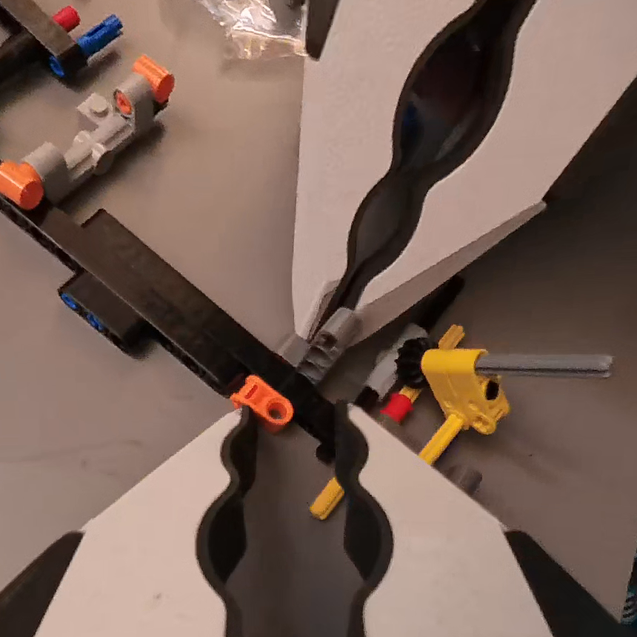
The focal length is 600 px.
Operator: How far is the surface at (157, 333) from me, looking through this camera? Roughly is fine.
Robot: Somewhere near 16 centimeters.
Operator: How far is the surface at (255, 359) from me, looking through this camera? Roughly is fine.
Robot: Somewhere near 15 centimeters.
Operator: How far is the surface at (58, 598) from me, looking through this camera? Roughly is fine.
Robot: Somewhere near 7 centimeters.
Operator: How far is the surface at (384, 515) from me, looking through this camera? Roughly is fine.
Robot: Somewhere near 9 centimeters.
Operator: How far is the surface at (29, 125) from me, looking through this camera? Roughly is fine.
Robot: Somewhere near 18 centimeters.
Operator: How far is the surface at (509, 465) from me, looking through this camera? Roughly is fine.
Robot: Somewhere near 17 centimeters.
